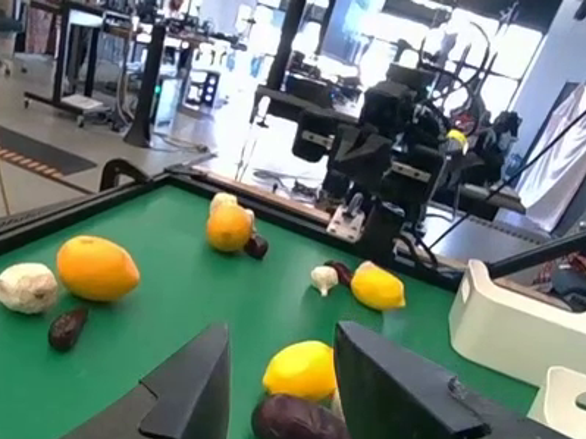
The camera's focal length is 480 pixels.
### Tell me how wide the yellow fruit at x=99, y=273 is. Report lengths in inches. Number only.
3

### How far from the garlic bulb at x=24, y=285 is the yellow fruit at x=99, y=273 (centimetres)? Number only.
6

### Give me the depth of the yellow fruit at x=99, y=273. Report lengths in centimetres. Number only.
42

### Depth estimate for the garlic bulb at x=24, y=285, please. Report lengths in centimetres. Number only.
39

